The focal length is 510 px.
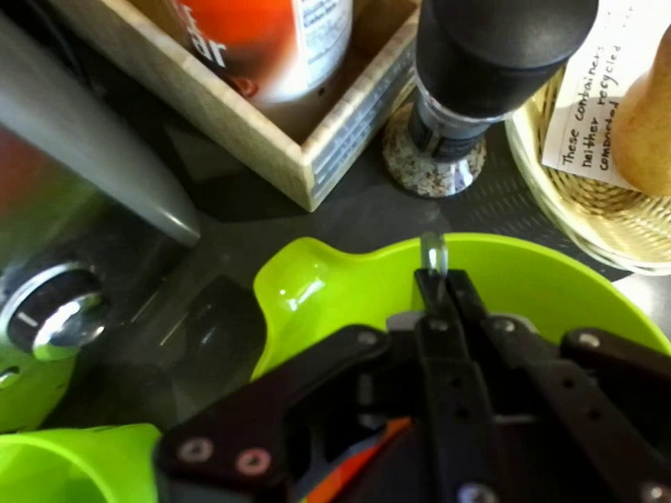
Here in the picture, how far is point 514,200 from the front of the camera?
0.31 m

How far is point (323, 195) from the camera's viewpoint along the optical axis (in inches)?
11.25

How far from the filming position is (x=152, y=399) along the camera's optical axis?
0.29 metres

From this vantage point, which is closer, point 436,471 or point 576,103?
point 436,471

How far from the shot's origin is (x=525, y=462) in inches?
3.33

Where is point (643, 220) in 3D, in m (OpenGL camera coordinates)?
(0.178, 0.018, -0.291)

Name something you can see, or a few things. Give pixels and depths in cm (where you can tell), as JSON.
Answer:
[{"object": "pepper grinder", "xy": [505, 49], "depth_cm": 16.3}, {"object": "cup", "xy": [358, 464]}, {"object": "wooden box", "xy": [304, 164], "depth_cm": 22.1}]

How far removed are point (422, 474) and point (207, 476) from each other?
0.111ft

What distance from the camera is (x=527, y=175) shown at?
25.3 cm

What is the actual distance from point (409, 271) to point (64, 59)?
23.9 cm

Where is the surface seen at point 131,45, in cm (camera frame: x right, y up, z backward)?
(-9.5, 9.7, -24.4)

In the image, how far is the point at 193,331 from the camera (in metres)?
0.29

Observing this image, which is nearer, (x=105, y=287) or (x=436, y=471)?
(x=436, y=471)

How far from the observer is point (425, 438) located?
8.6 centimetres

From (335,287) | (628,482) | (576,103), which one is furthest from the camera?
(576,103)

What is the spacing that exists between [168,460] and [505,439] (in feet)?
0.18

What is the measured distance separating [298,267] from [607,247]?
0.15 metres

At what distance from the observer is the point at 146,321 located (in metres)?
0.29
